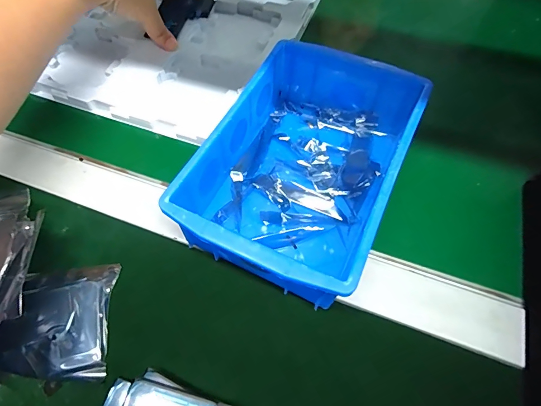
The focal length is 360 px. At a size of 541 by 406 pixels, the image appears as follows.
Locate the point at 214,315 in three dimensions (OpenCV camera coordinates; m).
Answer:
(-0.040, 0.080, 0.252)

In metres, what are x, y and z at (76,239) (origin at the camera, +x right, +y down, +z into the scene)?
(-0.160, 0.030, 0.283)

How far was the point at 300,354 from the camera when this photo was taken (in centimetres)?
24.8

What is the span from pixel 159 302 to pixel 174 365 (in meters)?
0.04

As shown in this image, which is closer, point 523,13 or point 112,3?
point 112,3

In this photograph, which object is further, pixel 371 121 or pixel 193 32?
pixel 193 32

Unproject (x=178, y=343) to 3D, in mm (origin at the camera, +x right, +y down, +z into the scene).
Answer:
(-64, 97, 242)

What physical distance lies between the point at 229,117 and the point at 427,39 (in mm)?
279

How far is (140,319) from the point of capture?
250 mm

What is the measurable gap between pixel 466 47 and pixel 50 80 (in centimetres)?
45.6

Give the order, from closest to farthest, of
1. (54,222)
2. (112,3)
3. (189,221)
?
(189,221) → (54,222) → (112,3)

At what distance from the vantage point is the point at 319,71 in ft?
1.06

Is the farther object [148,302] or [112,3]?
[112,3]

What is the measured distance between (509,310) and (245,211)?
19.9cm

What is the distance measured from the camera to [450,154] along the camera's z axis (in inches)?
13.22

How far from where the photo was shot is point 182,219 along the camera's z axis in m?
0.22

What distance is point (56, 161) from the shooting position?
321 mm

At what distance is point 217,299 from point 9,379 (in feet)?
0.49

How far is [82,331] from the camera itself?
0.805 ft

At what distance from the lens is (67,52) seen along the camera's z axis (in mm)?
399

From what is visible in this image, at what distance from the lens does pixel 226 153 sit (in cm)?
29.0

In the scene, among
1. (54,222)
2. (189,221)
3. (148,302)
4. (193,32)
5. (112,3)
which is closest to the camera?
(189,221)

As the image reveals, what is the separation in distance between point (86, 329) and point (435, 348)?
0.794 feet
